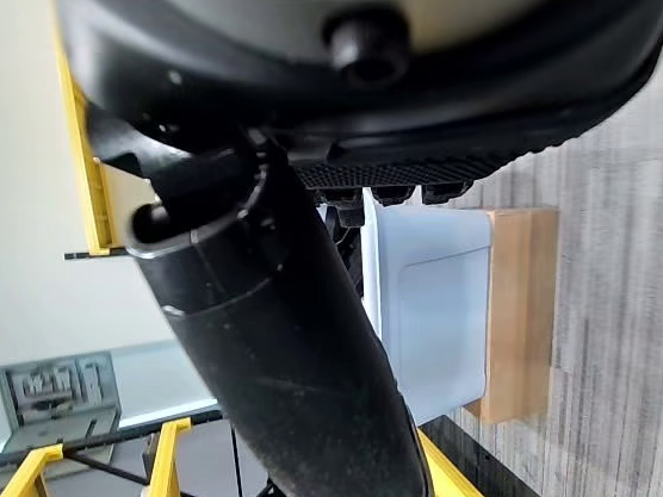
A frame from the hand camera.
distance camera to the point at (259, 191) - 6 cm
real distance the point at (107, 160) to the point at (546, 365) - 88 cm
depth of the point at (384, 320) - 60 cm
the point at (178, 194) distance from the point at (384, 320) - 56 cm
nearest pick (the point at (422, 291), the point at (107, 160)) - the point at (107, 160)
